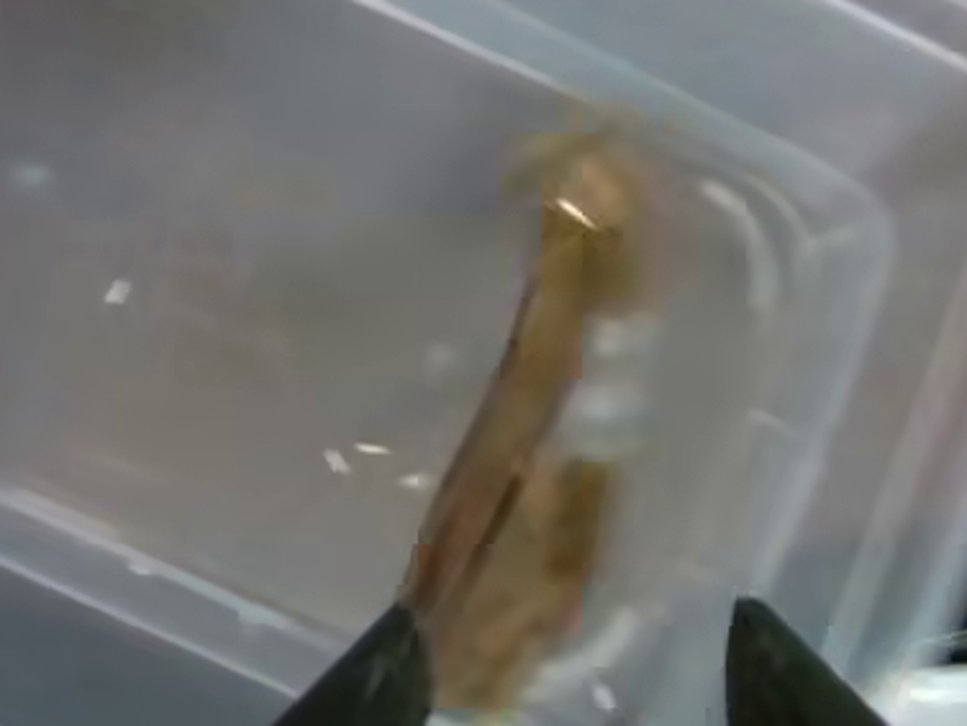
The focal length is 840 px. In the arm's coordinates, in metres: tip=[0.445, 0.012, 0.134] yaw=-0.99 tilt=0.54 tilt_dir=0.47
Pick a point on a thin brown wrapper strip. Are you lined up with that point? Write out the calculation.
Thin brown wrapper strip: at (519, 442)
Where the gripper would land: (547, 512)
Gap right in the picture ≈ -0.008 m
Gap up in the picture ≈ 0.019 m
Picture right, in the arm's axes = (cos(yaw), sin(yaw)) = (cos(-0.99), sin(-0.99)) = (0.549, -0.836)
Picture up, in the arm's axes = (-sin(yaw), cos(yaw)) = (0.836, 0.549)
Move = gap right × picture right + gap up × picture up = -0.008 × (0.549, -0.836) + 0.019 × (0.836, 0.549) = (0.011, 0.017) m
New position = tip + move = (0.445, 0.012) + (0.011, 0.017) = (0.456, 0.029) m
Distance to move = √(0.011² + 0.017²) = 0.02025 m
Lined up (within 0.02 m)? 0.02025 ≥ 0.02, so no
